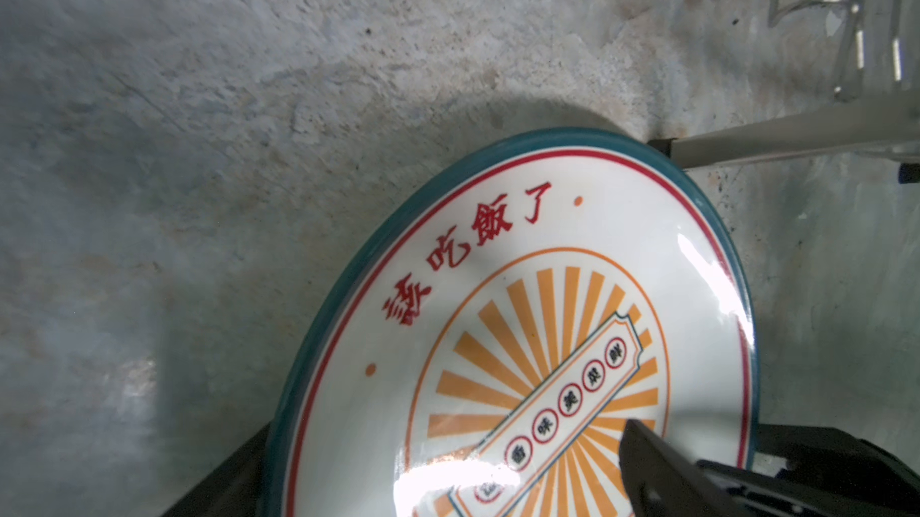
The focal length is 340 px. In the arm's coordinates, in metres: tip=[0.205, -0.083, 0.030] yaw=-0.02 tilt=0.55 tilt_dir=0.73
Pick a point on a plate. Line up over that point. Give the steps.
Plate: pixel (538, 310)
Spot straight below the gripper: (432, 405)
Gap right in the picture: about 0.044 m
Gap up in the picture: about 0.023 m
Picture right, in the arm's axes = (cos(yaw), sin(yaw)) = (cos(-0.02), sin(-0.02)) = (1.000, -0.020)
Picture up, in the arm's axes = (-sin(yaw), cos(yaw)) = (0.020, 1.000)
Move = gap right * picture right + gap up * picture up = 0.044 * (1.000, -0.020) + 0.023 * (0.020, 1.000) = (0.044, 0.022) m
New position = tip + move = (0.205, -0.083) + (0.044, 0.022) = (0.249, -0.061) m
Length of the move = sqrt(0.044^2 + 0.022^2) = 0.049 m
Lined up to begin with (within 0.02 m)? 0.049 >= 0.02, so no
